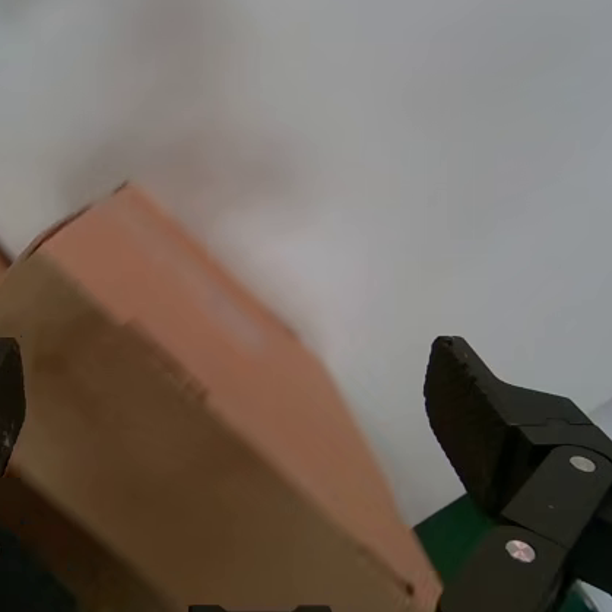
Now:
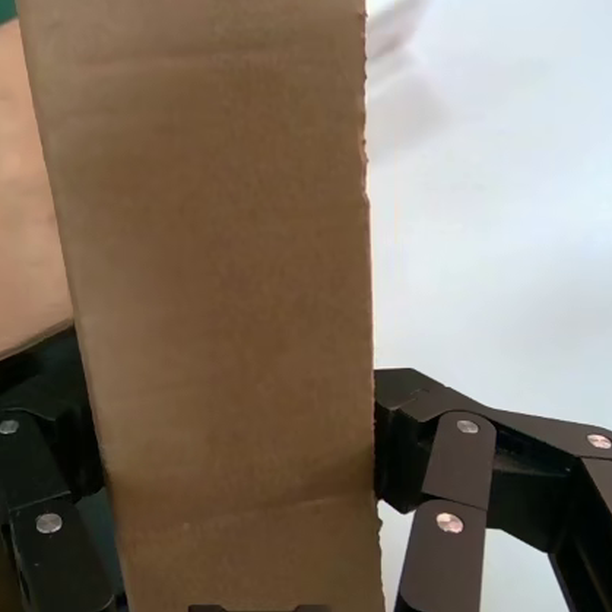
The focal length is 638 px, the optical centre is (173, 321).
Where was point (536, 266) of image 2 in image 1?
[409, 17]
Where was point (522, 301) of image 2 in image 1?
[396, 77]
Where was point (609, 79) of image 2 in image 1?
out of view
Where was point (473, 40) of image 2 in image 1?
out of view
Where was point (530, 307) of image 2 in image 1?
[409, 83]
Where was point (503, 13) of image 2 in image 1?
out of view
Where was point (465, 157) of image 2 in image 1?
out of view
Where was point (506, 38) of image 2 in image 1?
out of view
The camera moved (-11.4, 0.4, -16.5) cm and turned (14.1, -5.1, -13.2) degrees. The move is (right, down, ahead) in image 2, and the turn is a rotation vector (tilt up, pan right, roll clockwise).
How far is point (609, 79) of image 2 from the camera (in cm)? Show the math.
Same point in image 1: out of view, so can't triangulate
Estimated depth ≈ 48.8 cm
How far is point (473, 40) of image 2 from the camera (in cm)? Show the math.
Same point in image 1: out of view, so can't triangulate
Estimated depth ≈ 49.4 cm
